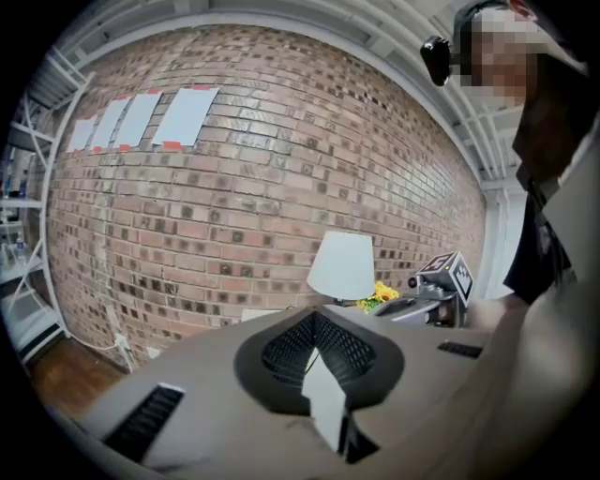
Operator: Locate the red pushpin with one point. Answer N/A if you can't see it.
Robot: N/A
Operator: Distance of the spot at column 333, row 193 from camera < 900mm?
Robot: Yep
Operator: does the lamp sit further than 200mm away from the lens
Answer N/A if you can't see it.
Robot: Yep
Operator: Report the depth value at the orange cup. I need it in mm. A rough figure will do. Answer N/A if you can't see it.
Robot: N/A
